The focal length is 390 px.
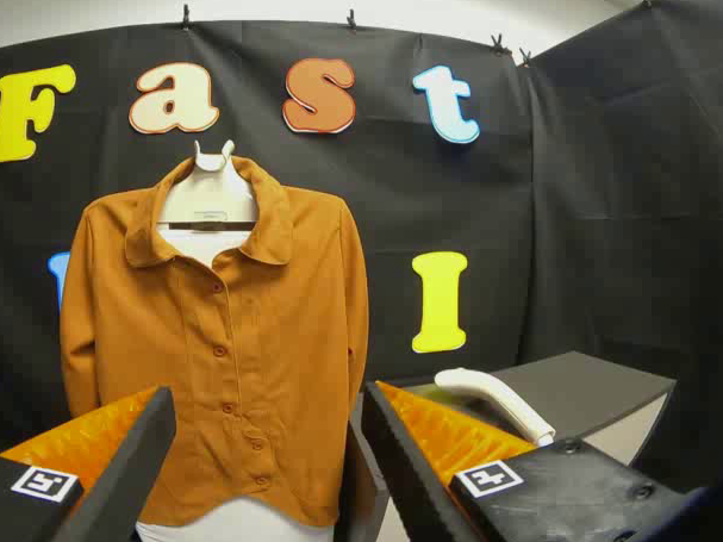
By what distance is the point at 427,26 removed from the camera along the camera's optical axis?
1.10 metres

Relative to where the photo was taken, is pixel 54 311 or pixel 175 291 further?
pixel 54 311

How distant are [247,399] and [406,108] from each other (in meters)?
0.96

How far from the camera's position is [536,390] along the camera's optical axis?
0.67 metres

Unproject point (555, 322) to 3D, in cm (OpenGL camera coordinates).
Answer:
(65.5, -20.7, -118.1)

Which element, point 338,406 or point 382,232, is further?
point 382,232

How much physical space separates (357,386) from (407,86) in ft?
3.16

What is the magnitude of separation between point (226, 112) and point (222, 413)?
80.2 cm

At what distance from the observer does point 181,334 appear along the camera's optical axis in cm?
46.3

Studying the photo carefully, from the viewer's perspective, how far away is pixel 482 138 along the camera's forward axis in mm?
1138

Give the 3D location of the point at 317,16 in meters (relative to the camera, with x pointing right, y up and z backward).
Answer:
(-0.087, 0.904, -0.969)

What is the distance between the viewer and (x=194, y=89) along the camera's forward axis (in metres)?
0.82

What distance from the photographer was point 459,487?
0.08m

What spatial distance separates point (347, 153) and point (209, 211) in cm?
57.8

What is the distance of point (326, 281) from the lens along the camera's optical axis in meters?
0.52

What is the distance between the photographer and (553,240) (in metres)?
1.20

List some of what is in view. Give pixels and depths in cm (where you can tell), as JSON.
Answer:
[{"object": "steamer", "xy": [492, 402], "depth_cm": 54.6}, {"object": "dark-topped table", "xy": [600, 390]}, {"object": "pale form", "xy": [210, 200], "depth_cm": 50.3}, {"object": "shirt", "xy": [219, 342], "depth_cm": 47.4}]

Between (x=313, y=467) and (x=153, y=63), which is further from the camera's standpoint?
(x=153, y=63)
